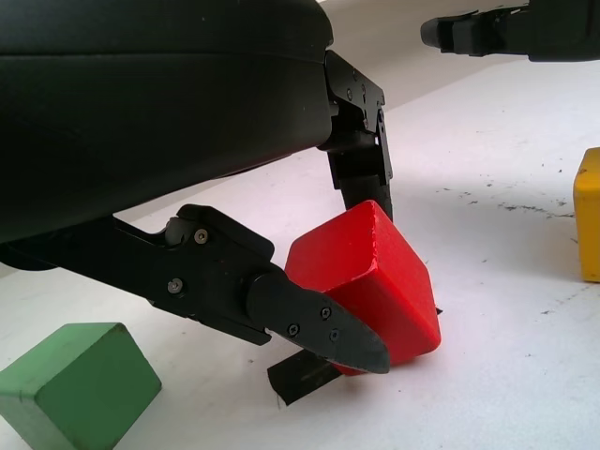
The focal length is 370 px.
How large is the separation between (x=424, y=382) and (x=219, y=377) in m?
0.097

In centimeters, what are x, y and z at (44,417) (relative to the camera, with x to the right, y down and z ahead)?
(-9.7, 7.4, 13.8)

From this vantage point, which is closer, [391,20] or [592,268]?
[592,268]

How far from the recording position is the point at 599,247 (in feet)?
0.468

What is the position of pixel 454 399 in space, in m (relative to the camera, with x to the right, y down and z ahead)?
(0.054, 0.062, 0.126)

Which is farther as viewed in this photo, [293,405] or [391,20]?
[391,20]

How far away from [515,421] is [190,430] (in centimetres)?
12.4

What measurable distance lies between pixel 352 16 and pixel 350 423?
577 mm

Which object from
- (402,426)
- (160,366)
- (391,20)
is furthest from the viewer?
(391,20)

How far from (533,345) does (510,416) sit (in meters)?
0.032

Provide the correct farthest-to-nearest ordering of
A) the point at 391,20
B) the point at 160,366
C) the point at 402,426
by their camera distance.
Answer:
the point at 391,20 → the point at 160,366 → the point at 402,426

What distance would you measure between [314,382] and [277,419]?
0.020 meters

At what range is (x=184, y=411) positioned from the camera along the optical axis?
6.58 inches

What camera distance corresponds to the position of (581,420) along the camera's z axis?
107 millimetres

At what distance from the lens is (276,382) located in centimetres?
16.3

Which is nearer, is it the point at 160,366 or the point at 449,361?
the point at 449,361

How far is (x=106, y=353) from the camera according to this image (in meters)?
0.157

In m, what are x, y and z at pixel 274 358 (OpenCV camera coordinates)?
(-0.012, 0.066, 0.177)

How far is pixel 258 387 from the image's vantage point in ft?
0.541

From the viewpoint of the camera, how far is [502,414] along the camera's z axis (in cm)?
11.6

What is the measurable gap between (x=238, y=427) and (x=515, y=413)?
0.335 ft

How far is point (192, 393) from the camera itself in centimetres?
17.6

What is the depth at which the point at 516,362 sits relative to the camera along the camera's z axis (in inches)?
5.12
